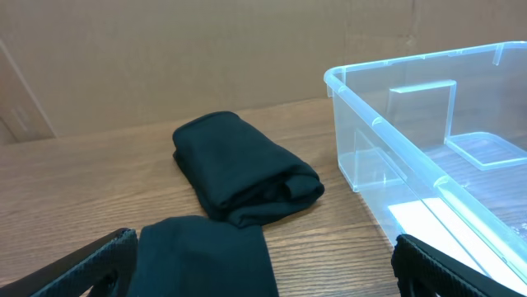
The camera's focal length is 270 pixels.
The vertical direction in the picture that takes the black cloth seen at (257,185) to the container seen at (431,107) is up.
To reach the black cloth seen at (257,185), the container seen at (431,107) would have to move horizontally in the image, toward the left.
